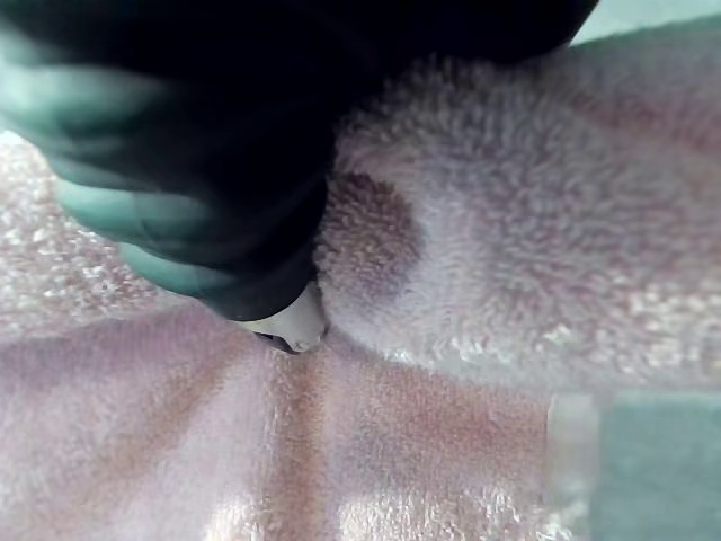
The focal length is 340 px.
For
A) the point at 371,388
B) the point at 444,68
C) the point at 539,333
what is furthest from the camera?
the point at 371,388

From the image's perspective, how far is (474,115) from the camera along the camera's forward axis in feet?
0.227

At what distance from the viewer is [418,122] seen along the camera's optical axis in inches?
2.76

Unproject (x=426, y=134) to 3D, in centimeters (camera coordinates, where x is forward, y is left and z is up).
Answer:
(7.2, -1.6, 3.1)

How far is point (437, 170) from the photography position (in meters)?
0.077

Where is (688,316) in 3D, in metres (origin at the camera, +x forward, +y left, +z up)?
(0.070, -0.071, -0.007)

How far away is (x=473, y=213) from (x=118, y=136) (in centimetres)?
7.0

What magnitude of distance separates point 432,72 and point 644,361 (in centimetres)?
8.0

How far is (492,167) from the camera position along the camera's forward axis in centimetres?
7.6

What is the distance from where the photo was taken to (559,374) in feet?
0.293

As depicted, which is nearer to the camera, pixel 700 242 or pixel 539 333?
pixel 700 242

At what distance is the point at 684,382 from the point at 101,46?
0.125m

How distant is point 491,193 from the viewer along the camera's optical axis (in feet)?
0.255

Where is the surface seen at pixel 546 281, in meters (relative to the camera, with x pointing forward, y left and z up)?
(0.080, -0.046, 0.000)

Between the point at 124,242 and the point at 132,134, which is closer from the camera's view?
the point at 132,134

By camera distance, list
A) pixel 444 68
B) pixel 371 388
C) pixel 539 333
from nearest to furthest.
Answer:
pixel 444 68 < pixel 539 333 < pixel 371 388

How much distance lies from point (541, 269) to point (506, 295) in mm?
10

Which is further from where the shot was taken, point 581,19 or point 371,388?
point 371,388

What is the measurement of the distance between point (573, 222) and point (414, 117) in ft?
0.136

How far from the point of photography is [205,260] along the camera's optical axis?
7.0 cm

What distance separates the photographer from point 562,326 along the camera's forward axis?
0.083m

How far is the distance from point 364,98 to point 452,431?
0.106 m

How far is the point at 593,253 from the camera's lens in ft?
0.244
